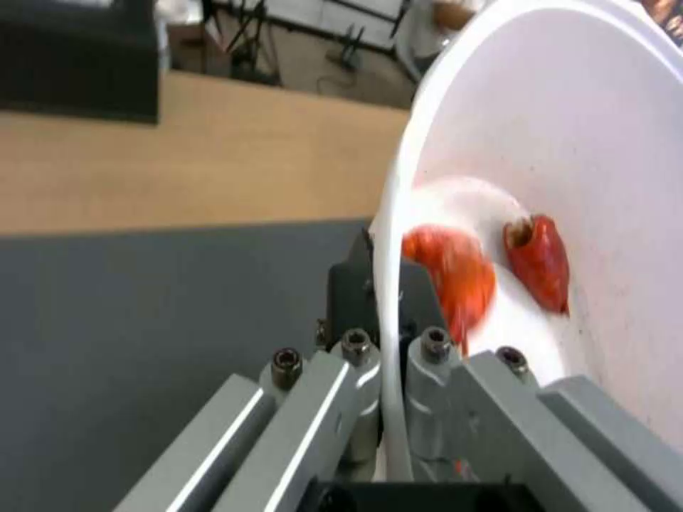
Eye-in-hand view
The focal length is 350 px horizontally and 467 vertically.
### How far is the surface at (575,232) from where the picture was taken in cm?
21.3

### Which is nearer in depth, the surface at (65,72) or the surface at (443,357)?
surface at (443,357)

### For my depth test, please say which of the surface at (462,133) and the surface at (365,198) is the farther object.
surface at (365,198)

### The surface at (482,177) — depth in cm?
21.4

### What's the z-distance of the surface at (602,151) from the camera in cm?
19.2

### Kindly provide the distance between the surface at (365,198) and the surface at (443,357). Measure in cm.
52.1

